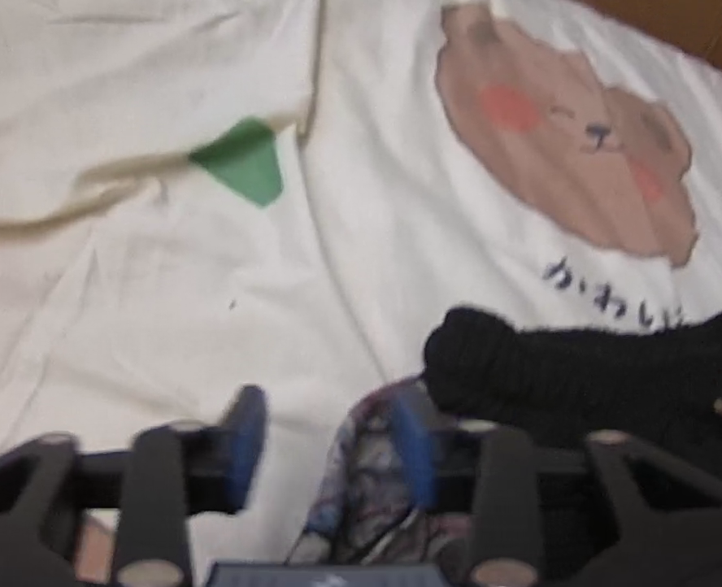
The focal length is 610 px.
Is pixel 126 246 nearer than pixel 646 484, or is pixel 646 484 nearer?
pixel 646 484

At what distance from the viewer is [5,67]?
9.03 inches

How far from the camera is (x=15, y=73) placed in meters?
0.230

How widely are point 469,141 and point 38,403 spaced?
23.8 centimetres

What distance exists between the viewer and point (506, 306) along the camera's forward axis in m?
0.249

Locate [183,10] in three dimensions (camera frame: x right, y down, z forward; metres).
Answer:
(-0.095, -0.151, 0.281)

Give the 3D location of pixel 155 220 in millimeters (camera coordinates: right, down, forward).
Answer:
(-80, -28, 220)

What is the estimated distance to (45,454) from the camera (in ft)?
0.272

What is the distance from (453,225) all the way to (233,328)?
0.113 meters

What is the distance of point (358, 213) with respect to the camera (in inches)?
9.99

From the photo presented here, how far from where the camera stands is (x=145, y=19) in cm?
26.9

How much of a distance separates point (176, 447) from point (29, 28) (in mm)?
256

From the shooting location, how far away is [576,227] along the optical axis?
0.288 meters

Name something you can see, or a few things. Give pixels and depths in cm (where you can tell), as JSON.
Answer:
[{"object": "bed", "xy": [172, 254], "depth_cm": 21.5}, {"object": "black garment", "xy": [644, 376]}]

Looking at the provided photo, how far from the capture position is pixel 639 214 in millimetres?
298

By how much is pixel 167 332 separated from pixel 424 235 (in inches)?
4.64

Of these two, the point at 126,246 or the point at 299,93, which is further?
the point at 299,93
